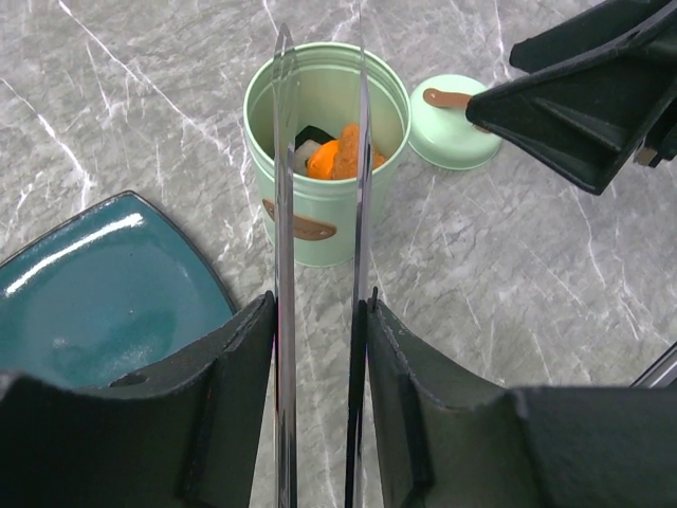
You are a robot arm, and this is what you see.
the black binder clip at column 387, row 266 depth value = not visible
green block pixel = no green block visible
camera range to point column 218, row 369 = 83 millimetres
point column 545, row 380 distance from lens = 366 millimetres
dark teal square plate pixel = column 94, row 286
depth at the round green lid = 419 millimetres
